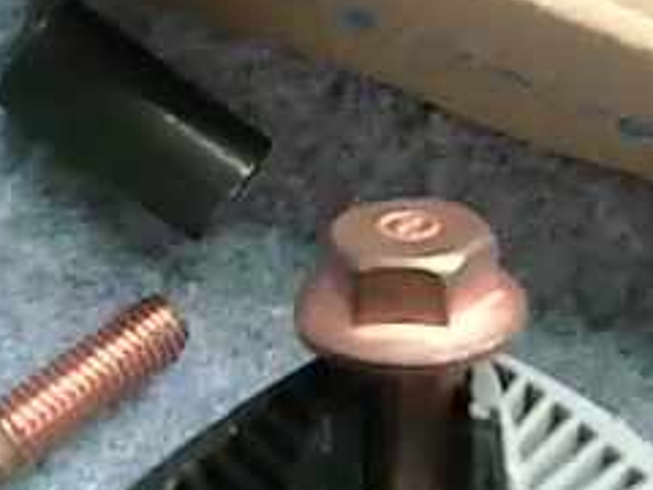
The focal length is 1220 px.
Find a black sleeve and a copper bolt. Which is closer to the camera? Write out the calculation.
Black sleeve: at (126, 118), depth ≈ 16.4 cm
Copper bolt: at (412, 292), depth ≈ 10.7 cm
Compare the depths: 10.7 < 16.4
Closer: copper bolt
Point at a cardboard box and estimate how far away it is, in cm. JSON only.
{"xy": [529, 69], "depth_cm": 16.5}
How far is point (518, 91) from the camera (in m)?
0.175
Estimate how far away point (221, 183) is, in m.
0.166
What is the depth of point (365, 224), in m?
0.113
